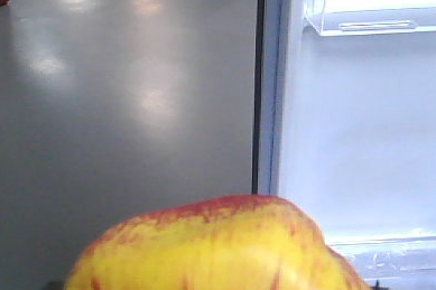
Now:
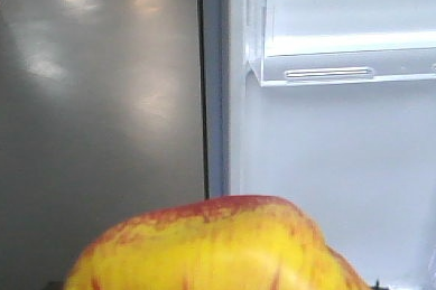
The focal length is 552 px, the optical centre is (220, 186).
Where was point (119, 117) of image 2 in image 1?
[132, 106]
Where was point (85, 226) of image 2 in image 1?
[106, 208]
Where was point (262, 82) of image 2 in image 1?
[322, 31]
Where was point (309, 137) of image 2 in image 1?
[351, 89]
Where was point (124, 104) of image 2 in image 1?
[137, 95]
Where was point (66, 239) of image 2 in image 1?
[88, 219]
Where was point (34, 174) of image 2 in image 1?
[53, 159]
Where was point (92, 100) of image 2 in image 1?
[105, 91]
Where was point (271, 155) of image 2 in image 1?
[317, 105]
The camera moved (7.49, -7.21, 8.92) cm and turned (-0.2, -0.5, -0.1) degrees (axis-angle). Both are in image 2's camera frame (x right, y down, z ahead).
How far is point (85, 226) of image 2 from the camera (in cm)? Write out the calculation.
Match in image 1: (106, 208)
Lens distortion: small
Corrected for the turn = (106, 208) rotated by (0.2, 0.5, 0.1) degrees = (111, 206)
Parallax in x = 111 - 85 = 26 px
Pixels from centre = 111 - 220 = -109 px
Depth = (focal length * move right - pixels from centre * move ahead) / parallax = (552 * 7.49 - (-109) * 8.92) / 26 = (4134.48 - (-972.28)) / 26 = 5106.76 / 26 = 196.4 cm
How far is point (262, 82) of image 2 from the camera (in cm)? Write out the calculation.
Match in image 1: (322, 31)
Lens distortion: small
Corrected for the turn = (322, 31) rotated by (0.2, 0.5, 0.1) degrees = (327, 29)
Parallax in x = 327 - 262 = 65 px
Pixels from centre = 327 - 220 = 107 px
Depth = (focal length * move right - pixels from centre * move ahead) / parallax = (552 * 7.49 - 107 * 8.92) / 65 = (4134.48 - 954.44) / 65 = 3180.04 / 65 = 48.9 cm
